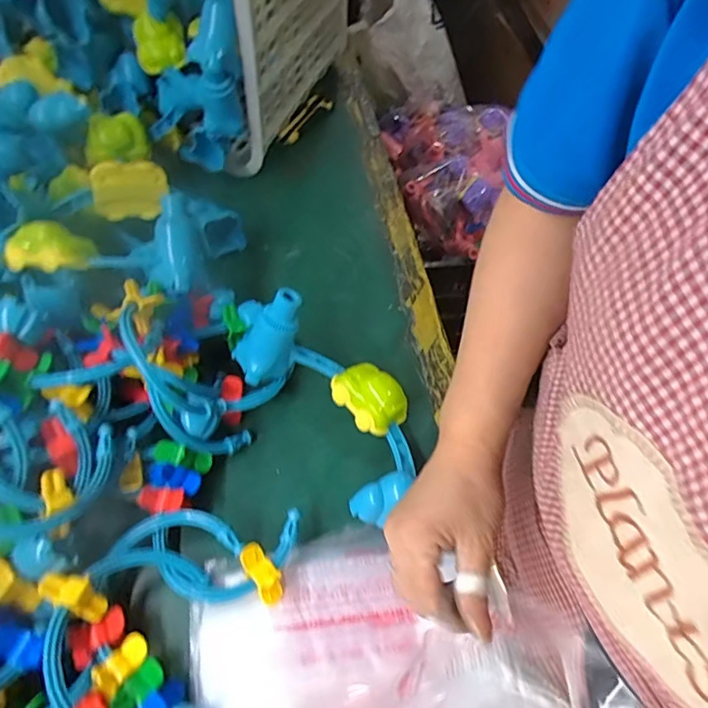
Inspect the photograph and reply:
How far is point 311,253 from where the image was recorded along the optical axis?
2.413ft

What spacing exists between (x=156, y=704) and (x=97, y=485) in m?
0.182

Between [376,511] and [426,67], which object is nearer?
[376,511]

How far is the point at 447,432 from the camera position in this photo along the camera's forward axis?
341 millimetres

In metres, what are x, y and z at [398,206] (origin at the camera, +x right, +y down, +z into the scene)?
(0.067, -0.224, 0.783)

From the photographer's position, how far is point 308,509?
52.9cm

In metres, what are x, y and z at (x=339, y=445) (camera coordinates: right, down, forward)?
(-0.016, 0.102, 0.575)

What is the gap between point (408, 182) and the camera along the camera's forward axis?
1207 mm

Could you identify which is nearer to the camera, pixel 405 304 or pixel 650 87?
pixel 650 87

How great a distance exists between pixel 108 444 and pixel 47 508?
71 mm

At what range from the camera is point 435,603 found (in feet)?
0.950

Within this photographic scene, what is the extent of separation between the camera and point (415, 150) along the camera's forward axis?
1.335 m

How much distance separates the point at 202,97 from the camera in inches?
26.79

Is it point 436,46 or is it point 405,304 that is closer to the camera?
point 405,304

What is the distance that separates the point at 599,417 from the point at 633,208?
0.083 metres

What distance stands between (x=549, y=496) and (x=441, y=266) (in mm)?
912

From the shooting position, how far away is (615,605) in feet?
0.746

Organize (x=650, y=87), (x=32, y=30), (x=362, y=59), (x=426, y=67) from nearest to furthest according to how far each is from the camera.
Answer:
(x=650, y=87), (x=32, y=30), (x=362, y=59), (x=426, y=67)

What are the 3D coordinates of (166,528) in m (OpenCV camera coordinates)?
(-0.175, 0.163, 0.482)

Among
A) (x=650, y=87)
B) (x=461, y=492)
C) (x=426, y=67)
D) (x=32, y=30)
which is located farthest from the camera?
(x=426, y=67)

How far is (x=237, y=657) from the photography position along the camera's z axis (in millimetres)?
447

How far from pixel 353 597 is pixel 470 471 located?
233mm

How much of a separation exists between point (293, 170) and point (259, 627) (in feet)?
2.106
